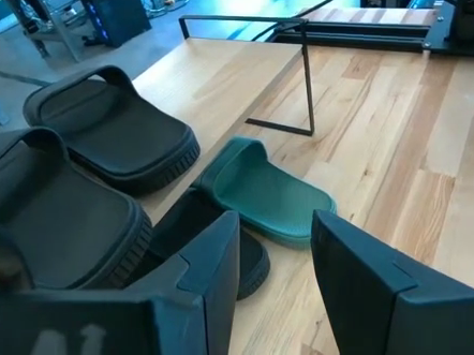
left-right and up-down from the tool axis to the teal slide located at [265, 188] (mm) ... right by 14, then down by 124
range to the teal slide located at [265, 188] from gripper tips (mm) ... 339
